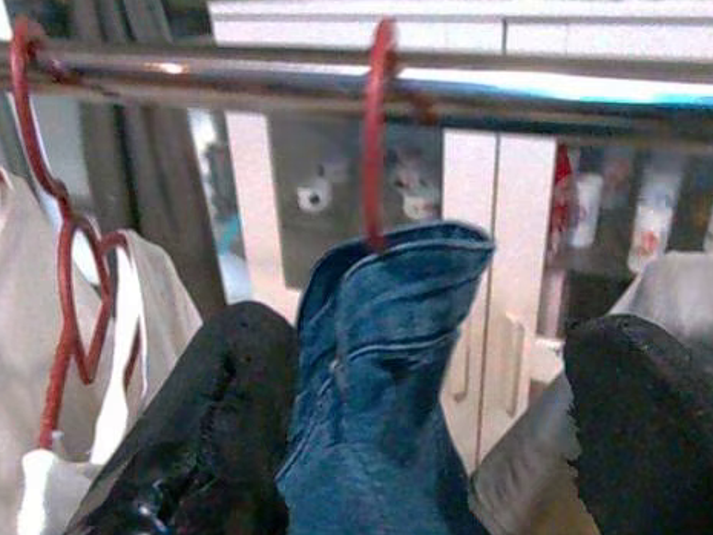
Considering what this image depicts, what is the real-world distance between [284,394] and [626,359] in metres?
0.049

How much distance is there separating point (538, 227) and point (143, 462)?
686 mm

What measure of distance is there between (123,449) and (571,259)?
2.476 ft

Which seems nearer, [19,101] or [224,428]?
[224,428]

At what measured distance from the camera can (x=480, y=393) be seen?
83.5cm

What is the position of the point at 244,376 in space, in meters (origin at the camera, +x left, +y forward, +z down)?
(0.014, 0.080, 0.014)

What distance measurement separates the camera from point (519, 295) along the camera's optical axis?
750mm

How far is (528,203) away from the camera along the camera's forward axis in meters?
0.699

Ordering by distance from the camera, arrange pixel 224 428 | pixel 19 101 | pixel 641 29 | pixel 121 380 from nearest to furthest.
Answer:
pixel 224 428, pixel 19 101, pixel 121 380, pixel 641 29

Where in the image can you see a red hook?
[376,129]

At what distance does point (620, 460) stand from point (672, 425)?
14 mm

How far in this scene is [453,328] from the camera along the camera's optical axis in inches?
8.30

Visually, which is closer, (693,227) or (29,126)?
(29,126)

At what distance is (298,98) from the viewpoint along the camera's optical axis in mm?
185

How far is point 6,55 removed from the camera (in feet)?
0.771

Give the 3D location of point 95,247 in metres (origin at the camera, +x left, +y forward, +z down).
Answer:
(0.120, 0.290, -0.009)

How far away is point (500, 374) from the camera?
80.7 cm

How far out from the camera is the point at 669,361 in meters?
0.079
